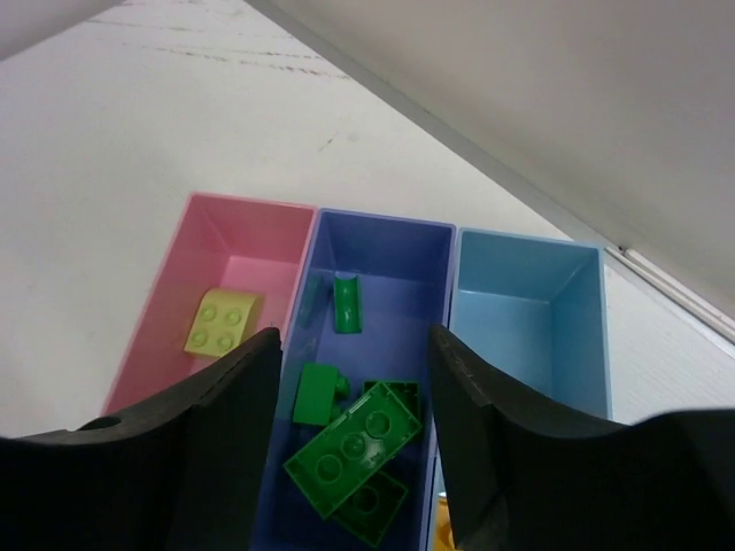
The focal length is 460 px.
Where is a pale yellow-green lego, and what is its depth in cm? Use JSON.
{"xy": [227, 315], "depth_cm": 27.1}
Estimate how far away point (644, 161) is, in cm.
28.2
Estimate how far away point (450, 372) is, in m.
0.104
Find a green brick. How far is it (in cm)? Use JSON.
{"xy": [350, 450], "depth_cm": 21.9}
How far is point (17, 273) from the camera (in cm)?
31.4
